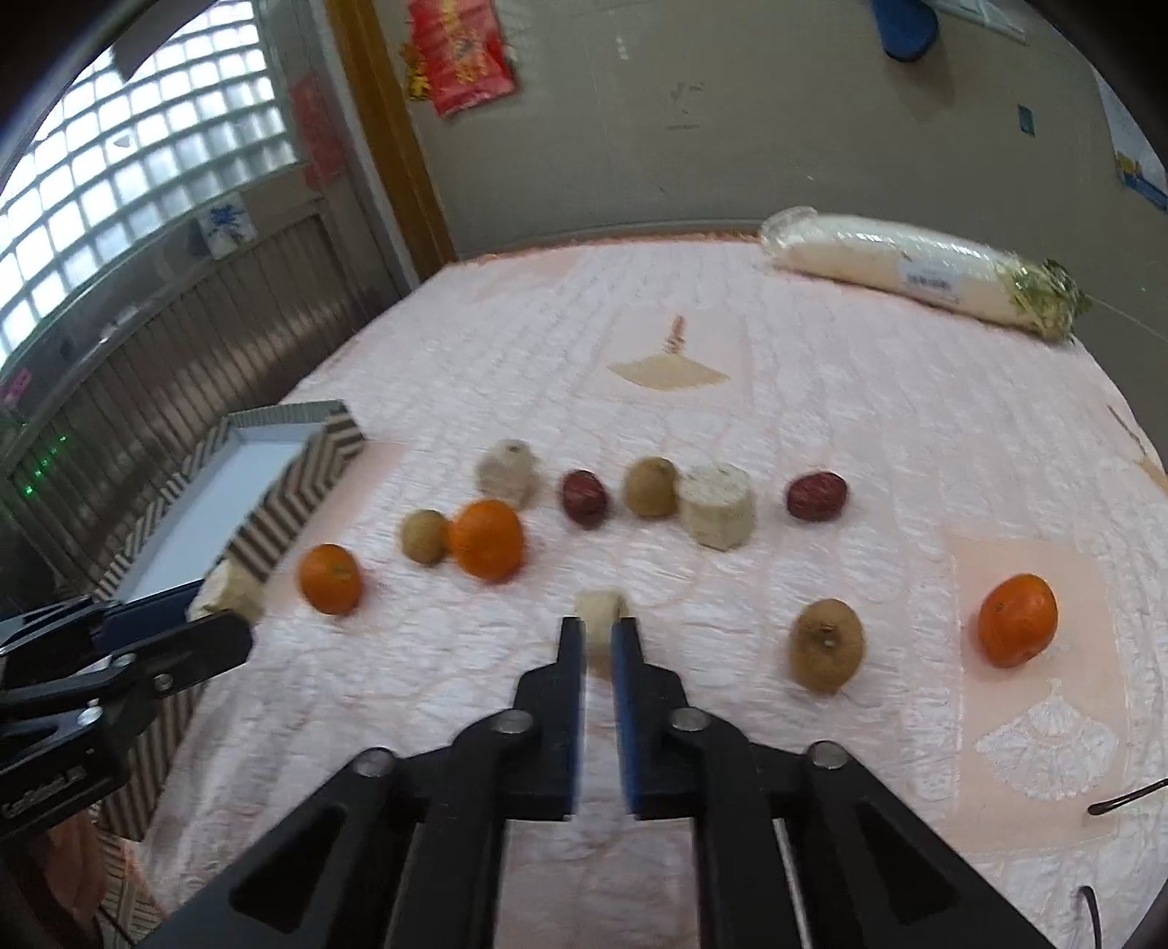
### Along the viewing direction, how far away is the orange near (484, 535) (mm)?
About 171 mm

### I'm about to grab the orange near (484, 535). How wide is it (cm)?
About 3.2 cm

